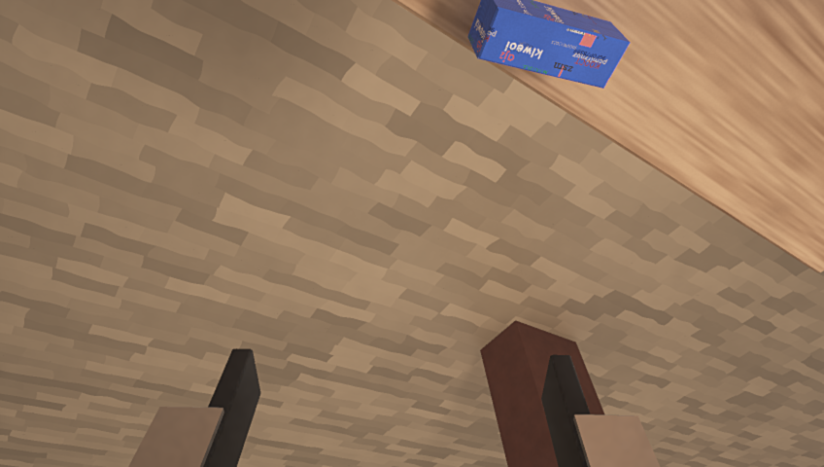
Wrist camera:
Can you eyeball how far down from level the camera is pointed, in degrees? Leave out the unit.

46

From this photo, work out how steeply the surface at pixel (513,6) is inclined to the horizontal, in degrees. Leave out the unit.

90

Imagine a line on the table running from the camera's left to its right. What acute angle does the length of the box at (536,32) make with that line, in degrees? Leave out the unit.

16

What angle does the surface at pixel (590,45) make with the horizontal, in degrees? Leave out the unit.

0

